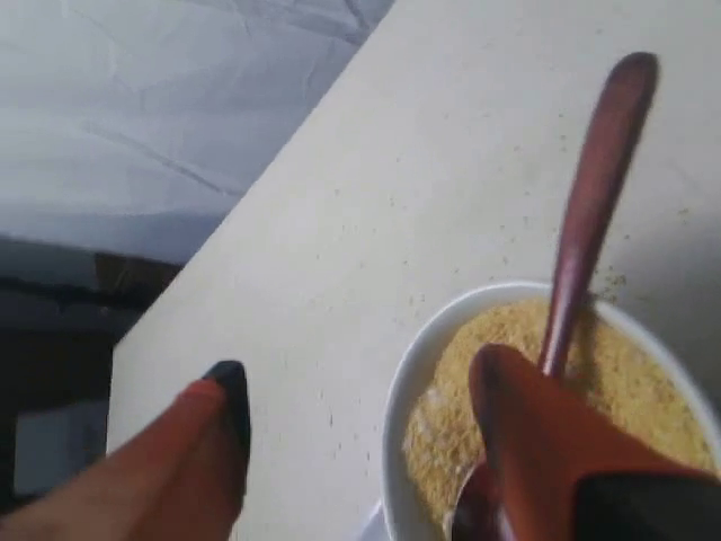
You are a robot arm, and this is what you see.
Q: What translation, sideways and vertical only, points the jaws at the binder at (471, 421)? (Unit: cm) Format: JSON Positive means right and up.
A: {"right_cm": null, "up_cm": null}
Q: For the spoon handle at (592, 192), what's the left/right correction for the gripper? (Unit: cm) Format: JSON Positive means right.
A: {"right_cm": 6.2}
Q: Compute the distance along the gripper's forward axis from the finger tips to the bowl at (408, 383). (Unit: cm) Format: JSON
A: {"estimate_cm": 8.0}
